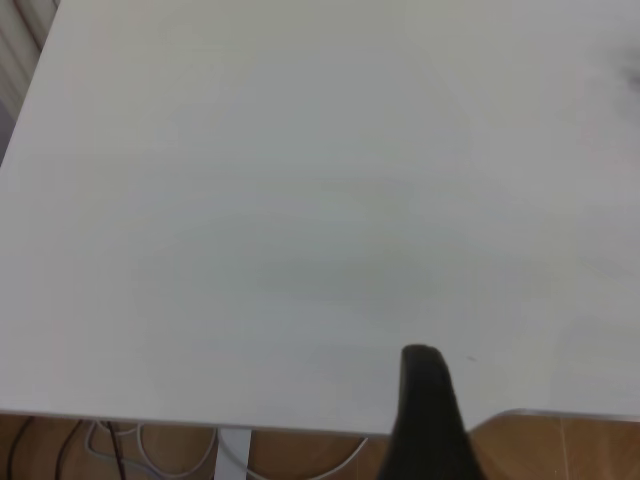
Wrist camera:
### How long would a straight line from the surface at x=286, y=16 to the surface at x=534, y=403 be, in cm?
about 44.4 centimetres

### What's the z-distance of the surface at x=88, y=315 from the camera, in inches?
about 19.4 inches

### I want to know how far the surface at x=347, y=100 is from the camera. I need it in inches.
about 23.2 inches

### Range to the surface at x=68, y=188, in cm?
about 54.7 centimetres

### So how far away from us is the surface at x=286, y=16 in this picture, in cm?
about 63.9 centimetres

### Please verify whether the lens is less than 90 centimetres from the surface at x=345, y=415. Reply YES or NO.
YES

